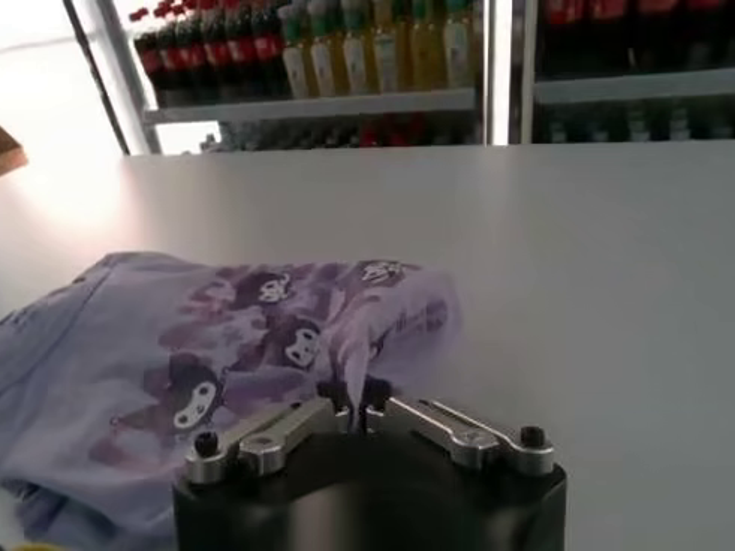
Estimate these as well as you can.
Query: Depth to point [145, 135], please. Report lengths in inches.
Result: Approximately 85.3 in
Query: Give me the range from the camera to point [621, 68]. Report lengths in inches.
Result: Approximately 36.1 in
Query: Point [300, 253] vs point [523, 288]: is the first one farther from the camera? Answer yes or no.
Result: Yes
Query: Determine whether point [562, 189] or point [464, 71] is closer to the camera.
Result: Point [562, 189]
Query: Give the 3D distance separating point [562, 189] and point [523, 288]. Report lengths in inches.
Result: Approximately 5.7 in
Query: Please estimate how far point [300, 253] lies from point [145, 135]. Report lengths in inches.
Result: Approximately 82.1 in
